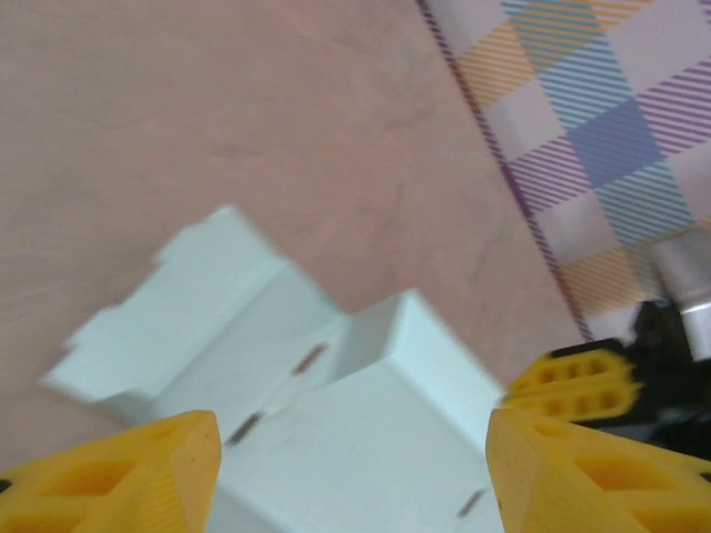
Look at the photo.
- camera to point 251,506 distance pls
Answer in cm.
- about 21.8 cm
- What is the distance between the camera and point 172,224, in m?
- about 0.243 m
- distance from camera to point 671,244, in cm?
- about 18.1 cm
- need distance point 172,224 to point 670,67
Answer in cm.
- about 58.6 cm
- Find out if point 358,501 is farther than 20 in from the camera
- no
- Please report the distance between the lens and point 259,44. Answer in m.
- about 0.340 m
